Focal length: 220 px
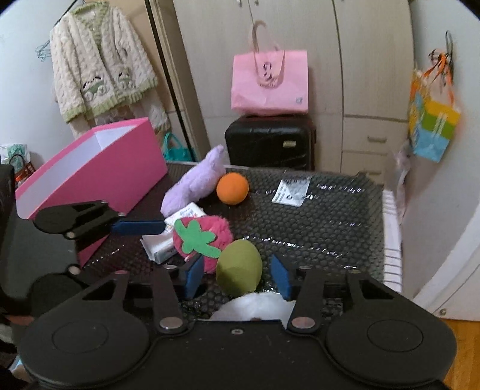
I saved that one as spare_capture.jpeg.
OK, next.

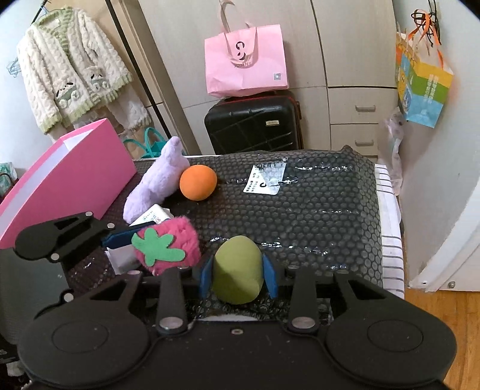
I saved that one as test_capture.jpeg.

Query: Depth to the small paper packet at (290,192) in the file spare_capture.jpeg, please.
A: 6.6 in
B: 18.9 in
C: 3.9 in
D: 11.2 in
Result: D: 11.2 in
